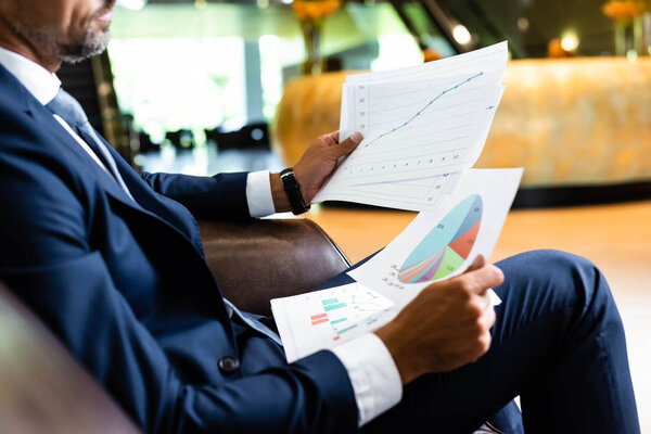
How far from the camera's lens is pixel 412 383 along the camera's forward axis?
0.70 metres

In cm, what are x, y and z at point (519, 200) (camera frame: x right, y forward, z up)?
(134, 439, 12)

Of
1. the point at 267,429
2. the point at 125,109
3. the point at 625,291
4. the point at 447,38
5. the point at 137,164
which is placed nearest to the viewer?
the point at 267,429

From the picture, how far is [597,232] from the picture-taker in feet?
11.7

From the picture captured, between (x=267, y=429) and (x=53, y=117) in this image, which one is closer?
(x=267, y=429)

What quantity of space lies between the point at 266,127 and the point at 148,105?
176 centimetres

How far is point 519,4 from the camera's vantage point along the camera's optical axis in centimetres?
642

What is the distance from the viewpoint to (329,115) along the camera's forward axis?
416cm

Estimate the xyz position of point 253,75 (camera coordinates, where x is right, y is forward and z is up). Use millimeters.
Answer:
(-1047, 9211, 2055)

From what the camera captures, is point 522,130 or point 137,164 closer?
point 522,130

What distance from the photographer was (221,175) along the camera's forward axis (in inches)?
48.3

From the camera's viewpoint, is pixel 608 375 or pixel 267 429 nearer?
pixel 267 429

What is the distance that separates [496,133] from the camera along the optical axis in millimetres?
3939

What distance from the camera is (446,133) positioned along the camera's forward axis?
33.2 inches

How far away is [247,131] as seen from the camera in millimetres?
9422

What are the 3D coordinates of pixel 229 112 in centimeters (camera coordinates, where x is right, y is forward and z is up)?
(-139, 918, 151)

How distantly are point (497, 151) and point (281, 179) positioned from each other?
118 inches

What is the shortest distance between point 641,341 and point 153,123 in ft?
25.9

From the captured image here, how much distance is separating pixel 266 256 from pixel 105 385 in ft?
1.92

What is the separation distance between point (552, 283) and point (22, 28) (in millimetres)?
715

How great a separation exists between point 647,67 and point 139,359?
14.4ft

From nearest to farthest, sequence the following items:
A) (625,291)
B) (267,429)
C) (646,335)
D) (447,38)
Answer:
(267,429), (646,335), (625,291), (447,38)

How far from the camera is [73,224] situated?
592 millimetres
